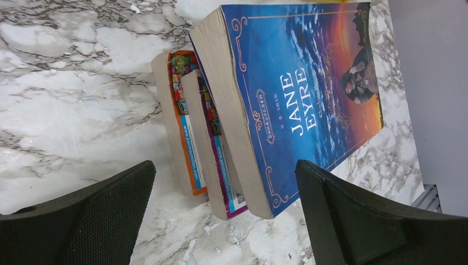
[request] Please check if the fingers are aligned to the blue book within 37 mm. True or false?
[reply] false
[request] How deep is the blue book relative to the fingertips, in the gripper's pointing direction? Answer in a sentence.
[reply] The axial distance from the jaws to the blue book is 80 mm.
